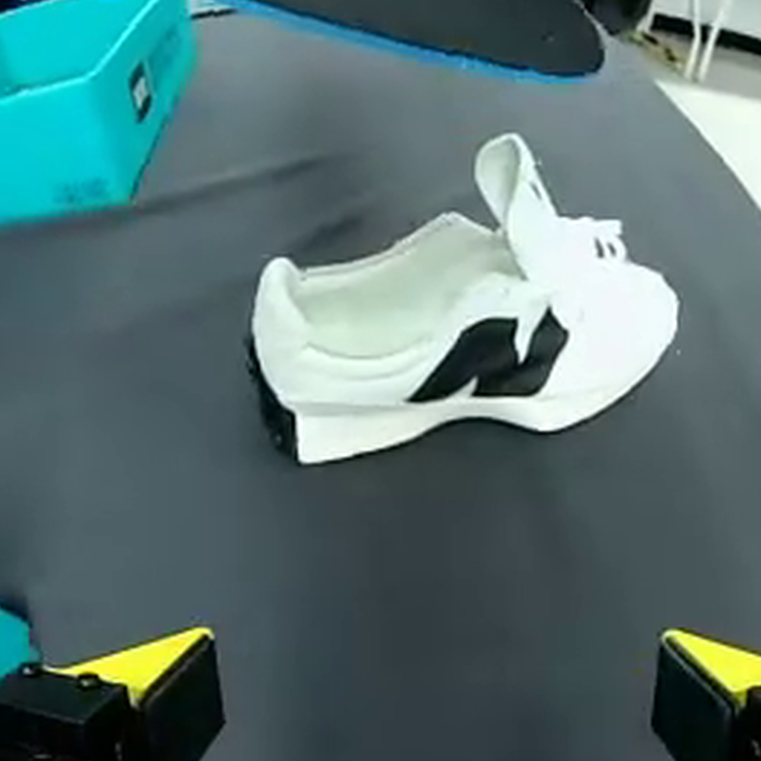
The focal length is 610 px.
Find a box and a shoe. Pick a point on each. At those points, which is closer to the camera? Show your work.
Box: pixel (36, 122), depth ≈ 40.1 cm
Shoe: pixel (525, 325), depth ≈ 34.6 cm
Compare the depths: 34.6 < 40.1
Answer: shoe
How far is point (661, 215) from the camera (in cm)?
55.1
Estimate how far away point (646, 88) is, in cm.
74.0
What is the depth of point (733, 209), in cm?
57.7
